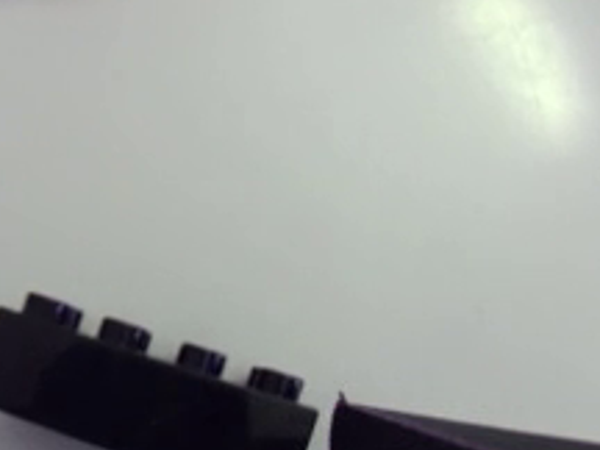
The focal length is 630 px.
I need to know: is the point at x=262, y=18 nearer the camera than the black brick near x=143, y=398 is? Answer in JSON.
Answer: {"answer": false}
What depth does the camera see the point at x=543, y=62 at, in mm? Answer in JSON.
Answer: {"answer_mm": 173}
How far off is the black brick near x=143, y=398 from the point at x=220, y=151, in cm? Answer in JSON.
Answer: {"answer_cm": 6.6}
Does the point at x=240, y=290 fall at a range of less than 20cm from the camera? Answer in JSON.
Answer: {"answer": true}
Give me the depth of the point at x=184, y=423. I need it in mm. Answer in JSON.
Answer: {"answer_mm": 107}
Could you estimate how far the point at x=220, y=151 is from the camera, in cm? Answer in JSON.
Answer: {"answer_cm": 15.0}
